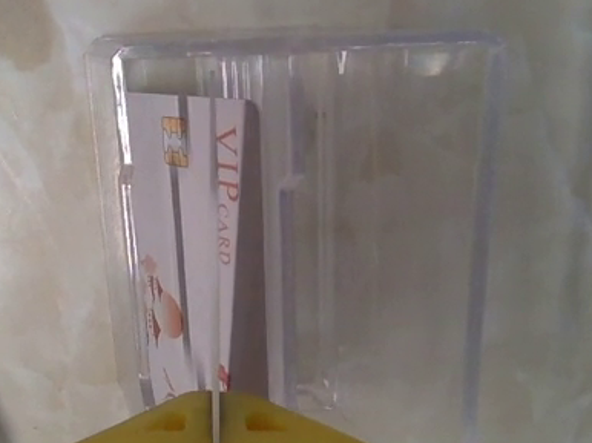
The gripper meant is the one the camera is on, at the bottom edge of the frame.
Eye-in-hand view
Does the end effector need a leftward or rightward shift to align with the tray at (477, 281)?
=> Going by the photo, right.
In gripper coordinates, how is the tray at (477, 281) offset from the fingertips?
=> Move 7.4 centimeters to the right, 2.3 centimeters down and 7.4 centimeters forward.
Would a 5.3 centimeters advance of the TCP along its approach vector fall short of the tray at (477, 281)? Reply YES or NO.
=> YES
